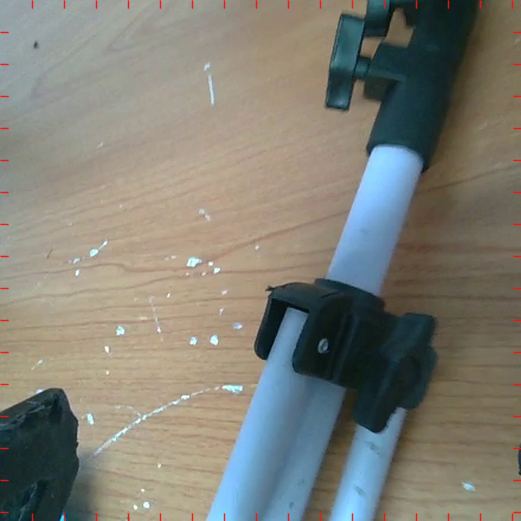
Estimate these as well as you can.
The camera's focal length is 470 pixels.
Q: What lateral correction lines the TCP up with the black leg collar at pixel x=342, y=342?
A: Right by 0.012 m.
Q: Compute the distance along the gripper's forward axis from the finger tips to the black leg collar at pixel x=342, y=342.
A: 0.035 m.
